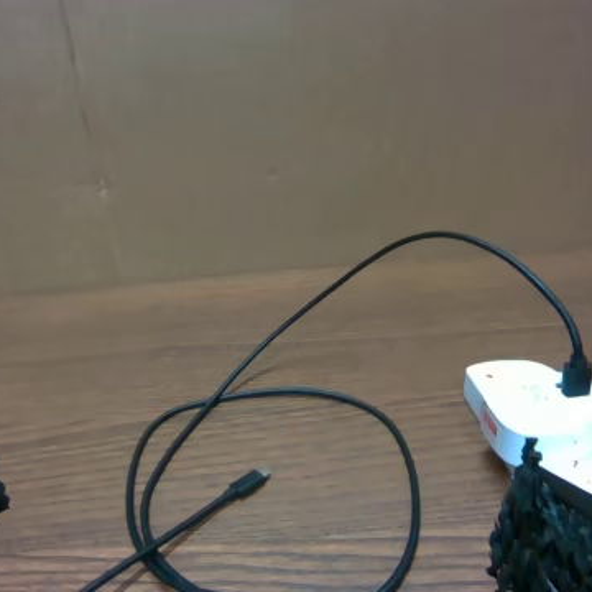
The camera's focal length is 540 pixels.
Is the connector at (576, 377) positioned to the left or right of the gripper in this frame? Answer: right
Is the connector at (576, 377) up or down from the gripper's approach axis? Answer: down
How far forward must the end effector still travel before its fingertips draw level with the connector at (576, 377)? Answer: 175 millimetres
